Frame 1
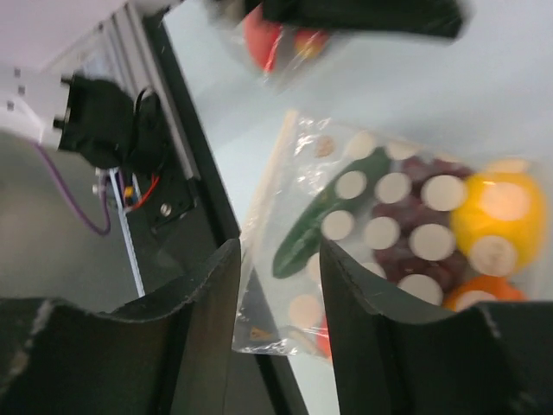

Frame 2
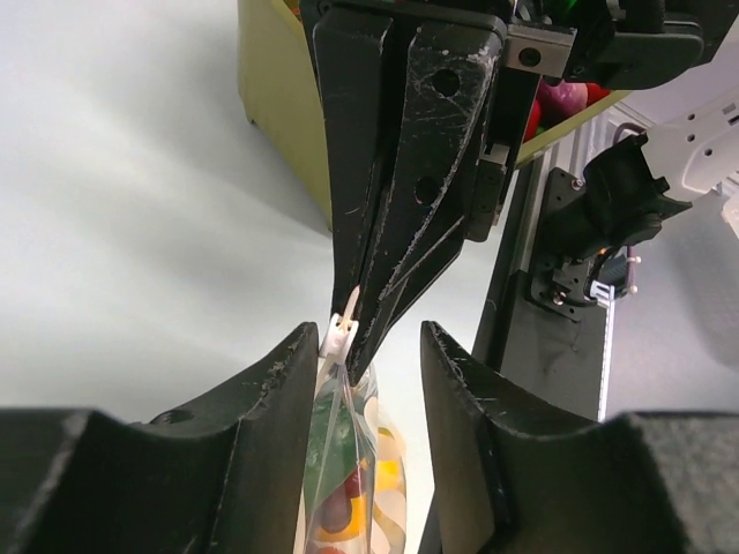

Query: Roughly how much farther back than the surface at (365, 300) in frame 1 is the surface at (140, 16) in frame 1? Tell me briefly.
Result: About 443 mm further away.
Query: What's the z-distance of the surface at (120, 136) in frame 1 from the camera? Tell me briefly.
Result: About 342 mm from the camera.
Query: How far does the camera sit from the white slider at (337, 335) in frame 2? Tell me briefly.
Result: Somewhere near 156 mm.
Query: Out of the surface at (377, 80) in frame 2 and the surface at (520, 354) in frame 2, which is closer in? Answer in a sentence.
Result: The nearer one is the surface at (377, 80) in frame 2.
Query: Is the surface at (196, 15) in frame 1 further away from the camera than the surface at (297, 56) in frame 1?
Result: yes
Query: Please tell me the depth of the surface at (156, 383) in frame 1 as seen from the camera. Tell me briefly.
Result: Around 63 mm.
